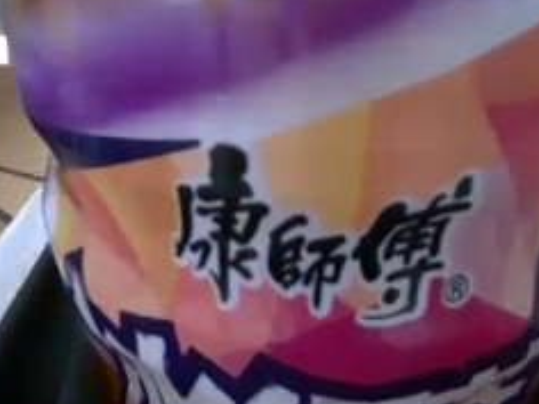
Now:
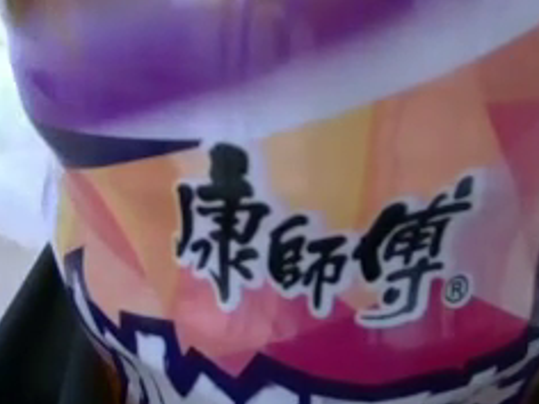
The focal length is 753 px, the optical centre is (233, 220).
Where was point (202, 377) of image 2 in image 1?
on the gripper
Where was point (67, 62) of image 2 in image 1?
on the gripper
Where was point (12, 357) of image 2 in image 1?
on the gripper
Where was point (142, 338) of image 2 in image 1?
on the gripper
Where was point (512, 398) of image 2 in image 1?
on the gripper
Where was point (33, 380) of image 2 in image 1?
on the gripper
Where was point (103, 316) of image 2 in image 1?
on the gripper
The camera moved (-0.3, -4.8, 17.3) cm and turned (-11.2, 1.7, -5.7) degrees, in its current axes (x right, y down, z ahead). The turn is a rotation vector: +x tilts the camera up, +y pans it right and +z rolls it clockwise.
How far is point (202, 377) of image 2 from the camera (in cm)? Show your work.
In image 1: it moves with the camera, so can't triangulate
Depth by eye ≈ 7.6 cm
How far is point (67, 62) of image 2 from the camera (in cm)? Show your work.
In image 1: it moves with the camera, so can't triangulate
Depth by eye ≈ 6.5 cm
